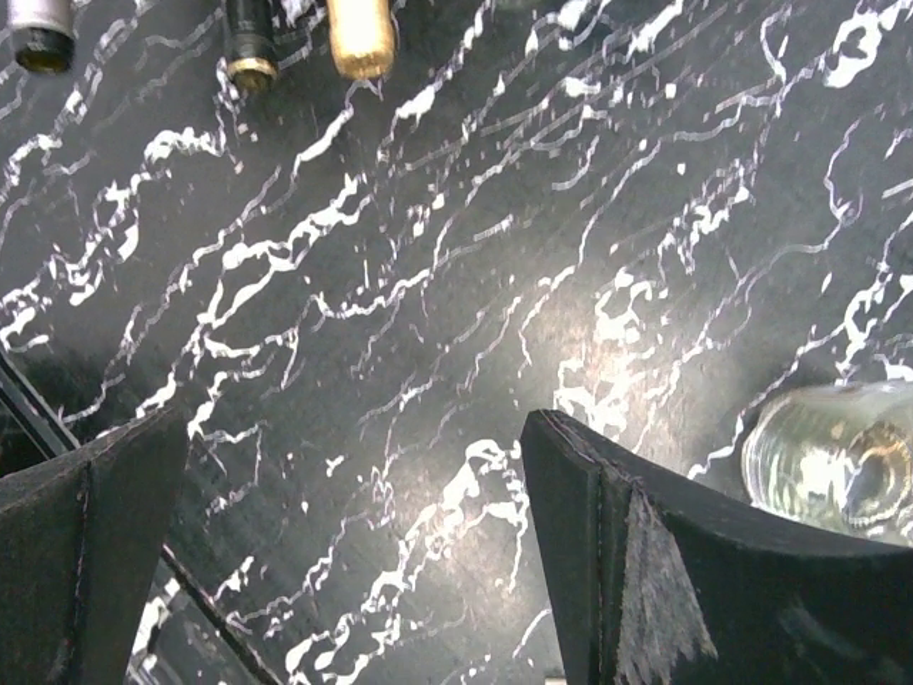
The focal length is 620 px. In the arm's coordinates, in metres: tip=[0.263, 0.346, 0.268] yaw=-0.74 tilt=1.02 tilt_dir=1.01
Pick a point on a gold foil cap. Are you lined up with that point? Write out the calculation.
Gold foil cap: pixel (354, 39)
Spot straight below the gripper: (478, 422)
Offset right in the image ≈ -0.035 m
Offset up in the image ≈ 0.171 m
Image right, in the arm's axes = (cos(yaw), sin(yaw)) = (cos(-0.74), sin(-0.74)) = (0.738, -0.674)
Image up, in the arm's axes = (-sin(yaw), cos(yaw)) = (0.674, 0.738)
Move = offset right × image right + offset up × image up = -0.035 × (0.738, -0.674) + 0.171 × (0.674, 0.738) = (0.089, 0.150) m
New position = tip + move = (0.263, 0.346) + (0.089, 0.150) = (0.352, 0.496) m
Distance to move = √(0.089² + 0.150²) = 0.174 m
Lined up (within 0.02 m)? 0.174 ≥ 0.02, so no
